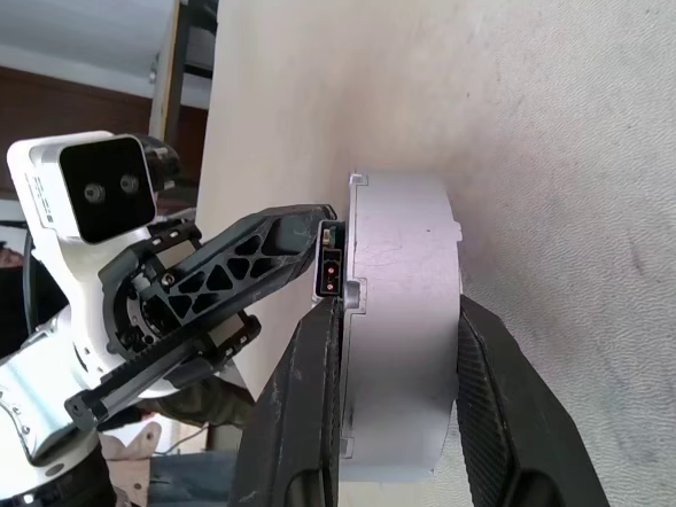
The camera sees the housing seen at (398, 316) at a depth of 88 millimetres.
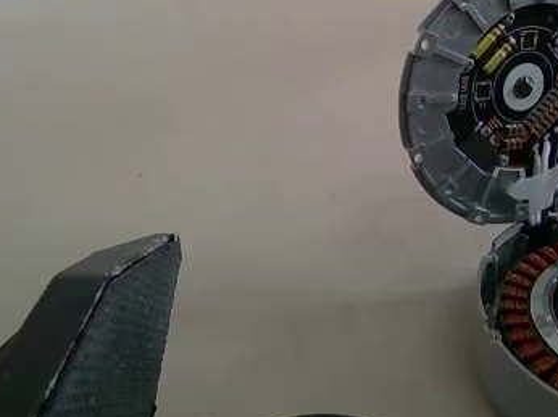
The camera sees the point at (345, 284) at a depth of 230 millimetres.
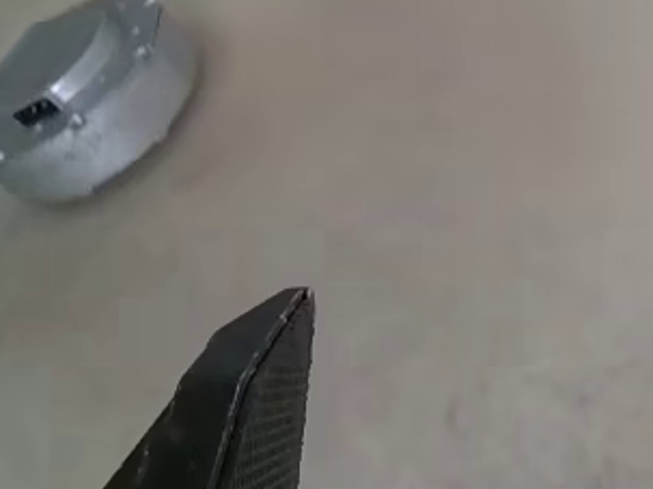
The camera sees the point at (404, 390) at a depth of 202 millimetres.
